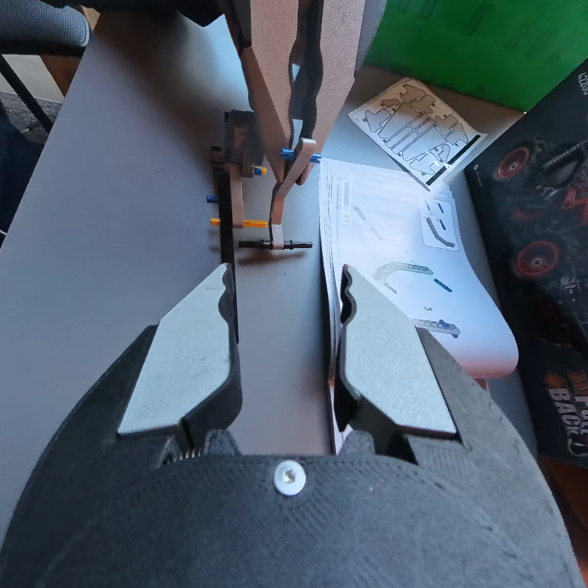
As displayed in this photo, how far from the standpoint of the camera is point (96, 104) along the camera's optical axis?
0.212 meters

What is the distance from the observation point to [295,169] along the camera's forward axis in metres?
0.158

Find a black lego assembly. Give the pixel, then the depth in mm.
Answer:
(225, 214), 196 mm

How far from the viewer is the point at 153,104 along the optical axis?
0.223m

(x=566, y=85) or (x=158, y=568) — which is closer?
(x=158, y=568)

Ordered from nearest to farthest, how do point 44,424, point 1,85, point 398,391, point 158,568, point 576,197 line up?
point 158,568
point 398,391
point 44,424
point 576,197
point 1,85

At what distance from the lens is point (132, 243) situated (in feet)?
0.613

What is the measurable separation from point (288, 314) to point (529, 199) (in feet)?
0.693

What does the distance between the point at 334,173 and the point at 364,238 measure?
68 millimetres

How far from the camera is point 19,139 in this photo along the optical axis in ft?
0.844

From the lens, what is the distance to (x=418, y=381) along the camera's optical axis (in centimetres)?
7.4

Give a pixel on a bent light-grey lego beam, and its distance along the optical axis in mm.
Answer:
[291,183], 173 mm

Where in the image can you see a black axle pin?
[298,245]

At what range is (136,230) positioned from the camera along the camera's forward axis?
0.623 feet

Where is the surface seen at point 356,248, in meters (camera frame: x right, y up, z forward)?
(0.051, 0.037, 0.221)

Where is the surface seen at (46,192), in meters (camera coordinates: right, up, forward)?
(-0.172, 0.070, 0.184)

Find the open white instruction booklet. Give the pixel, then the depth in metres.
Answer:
(401, 249), 0.231 metres

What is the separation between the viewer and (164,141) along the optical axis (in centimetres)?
21.6

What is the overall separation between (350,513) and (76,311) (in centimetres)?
19.1

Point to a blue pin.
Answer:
[286,154]

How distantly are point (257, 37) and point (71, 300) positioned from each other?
182mm

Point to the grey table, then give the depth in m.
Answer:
(123, 179), 0.199 m

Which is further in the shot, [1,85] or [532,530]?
[1,85]
